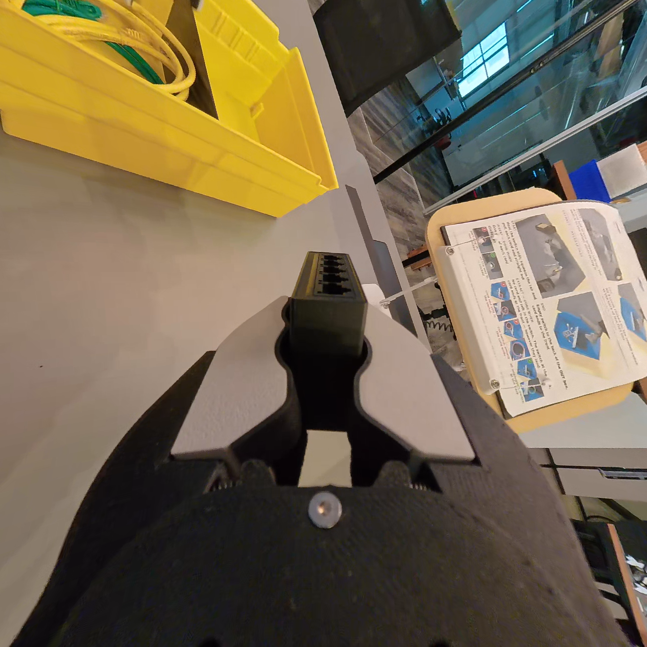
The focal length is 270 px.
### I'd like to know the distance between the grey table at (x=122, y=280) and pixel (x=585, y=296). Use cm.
58.6

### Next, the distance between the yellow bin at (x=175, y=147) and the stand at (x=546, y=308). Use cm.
49.9

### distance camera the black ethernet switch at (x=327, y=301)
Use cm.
8.4

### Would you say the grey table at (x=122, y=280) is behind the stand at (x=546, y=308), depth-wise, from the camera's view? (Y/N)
N

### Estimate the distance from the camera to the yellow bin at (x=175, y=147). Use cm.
23.6

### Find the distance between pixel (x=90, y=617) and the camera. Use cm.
3.8

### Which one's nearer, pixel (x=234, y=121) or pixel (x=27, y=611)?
pixel (x=27, y=611)

